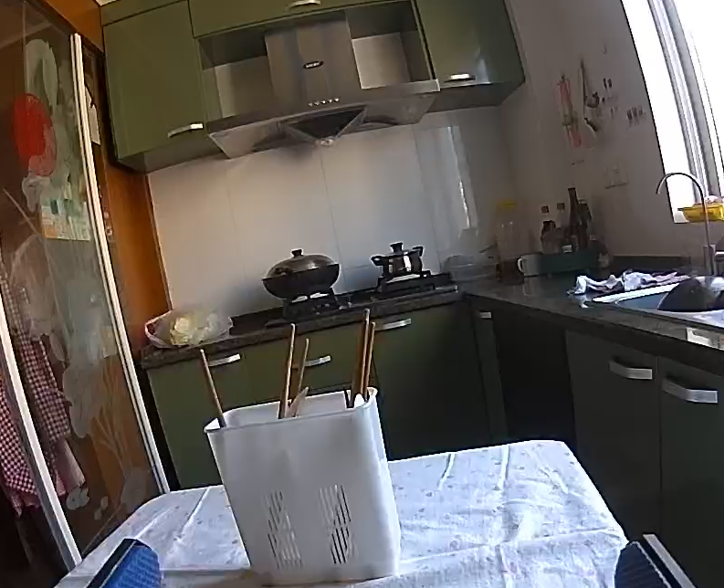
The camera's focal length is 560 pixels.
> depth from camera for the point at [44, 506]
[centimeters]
about 116.5 centimetres
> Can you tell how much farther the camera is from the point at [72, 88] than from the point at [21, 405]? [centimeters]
about 68.9 centimetres
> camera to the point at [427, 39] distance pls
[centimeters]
about 223.6 centimetres
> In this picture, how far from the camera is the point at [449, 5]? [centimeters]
about 223.0 centimetres
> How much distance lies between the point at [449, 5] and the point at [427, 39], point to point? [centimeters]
about 21.0 centimetres
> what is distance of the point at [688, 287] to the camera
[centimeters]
about 102.7 centimetres
